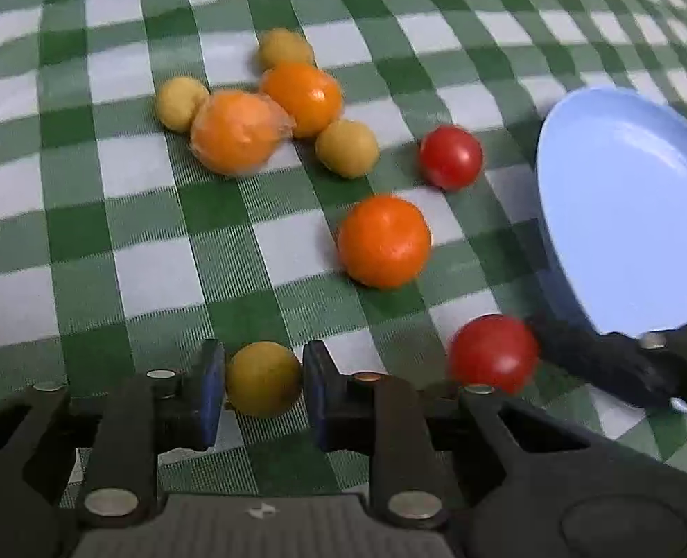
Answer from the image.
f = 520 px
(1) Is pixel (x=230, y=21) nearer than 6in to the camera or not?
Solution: No.
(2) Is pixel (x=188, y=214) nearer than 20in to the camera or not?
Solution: Yes.
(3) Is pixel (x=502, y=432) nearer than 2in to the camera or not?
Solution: No.
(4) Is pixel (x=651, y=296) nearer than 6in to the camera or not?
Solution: No.
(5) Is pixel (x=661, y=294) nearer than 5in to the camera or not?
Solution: No.
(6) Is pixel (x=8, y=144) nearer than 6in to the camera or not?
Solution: No.
